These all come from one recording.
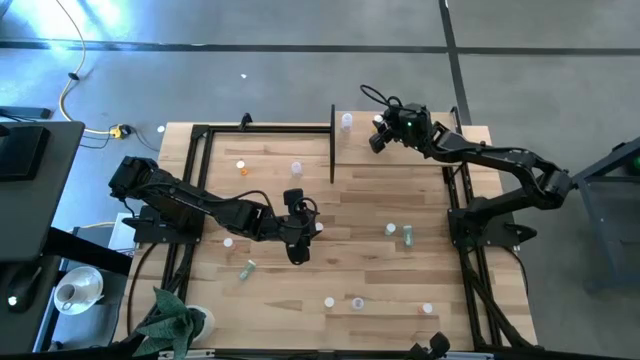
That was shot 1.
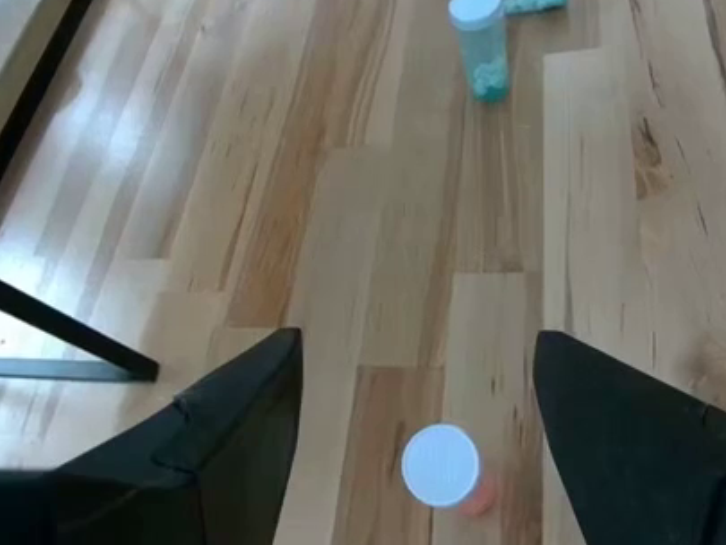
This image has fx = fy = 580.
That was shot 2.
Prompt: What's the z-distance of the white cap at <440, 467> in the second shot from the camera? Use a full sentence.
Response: The range from the camera to the white cap at <440, 467> in the second shot is 19.1cm.

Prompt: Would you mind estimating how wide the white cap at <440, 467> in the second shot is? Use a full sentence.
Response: To fit around the white cap at <440, 467> in the second shot, the fingers should spread 2.7cm.

